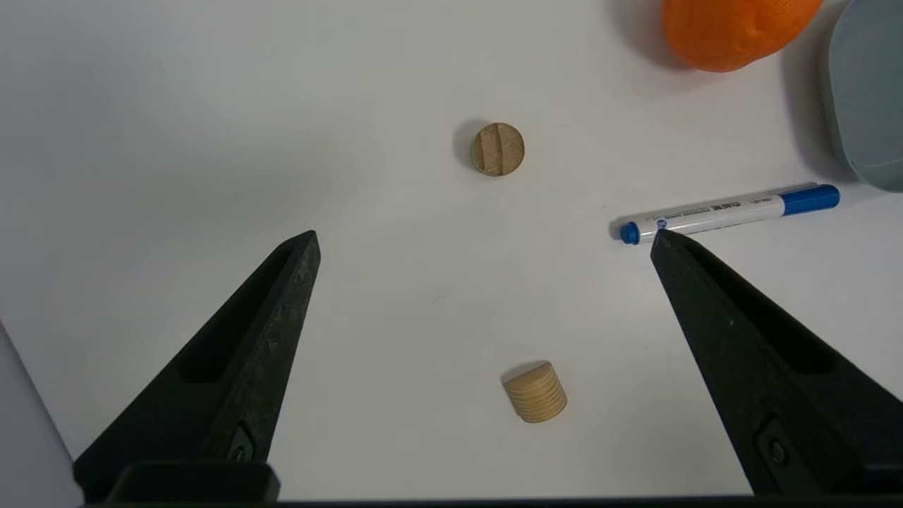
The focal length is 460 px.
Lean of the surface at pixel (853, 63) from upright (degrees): 82 deg
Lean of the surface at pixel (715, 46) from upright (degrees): 9 deg
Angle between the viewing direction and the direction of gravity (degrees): 8 deg
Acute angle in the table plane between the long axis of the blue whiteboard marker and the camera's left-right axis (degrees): 10 deg
